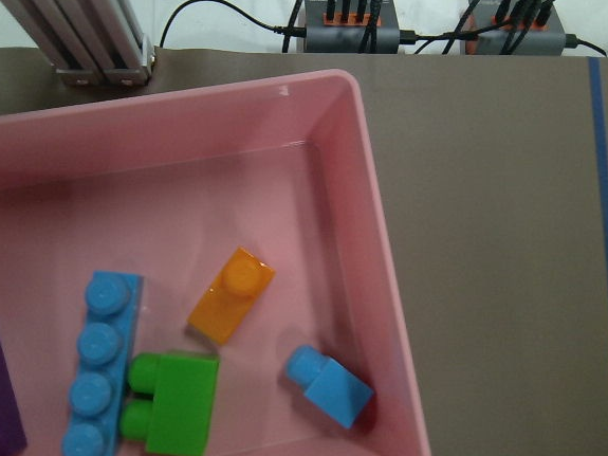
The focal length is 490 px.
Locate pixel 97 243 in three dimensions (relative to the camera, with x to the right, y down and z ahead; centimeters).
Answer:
(-15.4, 1.2, 36.3)

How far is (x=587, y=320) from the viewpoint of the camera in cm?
38.9

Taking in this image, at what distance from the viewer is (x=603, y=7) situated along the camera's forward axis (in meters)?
0.558

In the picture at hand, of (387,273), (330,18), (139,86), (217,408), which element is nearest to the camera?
(387,273)

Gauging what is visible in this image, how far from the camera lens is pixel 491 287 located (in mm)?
386

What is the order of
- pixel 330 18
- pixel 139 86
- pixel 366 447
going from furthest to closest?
pixel 330 18, pixel 139 86, pixel 366 447

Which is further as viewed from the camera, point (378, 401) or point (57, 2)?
point (378, 401)

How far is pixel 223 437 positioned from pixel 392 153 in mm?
252

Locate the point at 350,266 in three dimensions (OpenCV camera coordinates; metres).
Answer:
(0.034, 0.028, 0.357)

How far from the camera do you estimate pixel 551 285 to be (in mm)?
391

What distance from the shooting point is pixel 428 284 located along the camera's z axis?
0.381 m

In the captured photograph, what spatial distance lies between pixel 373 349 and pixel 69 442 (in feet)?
0.681

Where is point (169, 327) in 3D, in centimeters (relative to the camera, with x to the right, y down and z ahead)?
(-9.9, 7.4, 36.0)

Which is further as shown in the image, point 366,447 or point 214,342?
point 214,342

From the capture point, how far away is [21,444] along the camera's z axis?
332mm

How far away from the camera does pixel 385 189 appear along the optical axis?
0.390 metres

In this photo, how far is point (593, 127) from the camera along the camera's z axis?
0.415 meters

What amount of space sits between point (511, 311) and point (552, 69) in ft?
0.687

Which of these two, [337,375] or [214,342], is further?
[214,342]

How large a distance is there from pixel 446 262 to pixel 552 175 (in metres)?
0.118

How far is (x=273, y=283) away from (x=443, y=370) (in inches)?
5.75

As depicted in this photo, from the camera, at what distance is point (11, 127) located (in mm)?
275

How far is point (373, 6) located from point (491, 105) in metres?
0.131
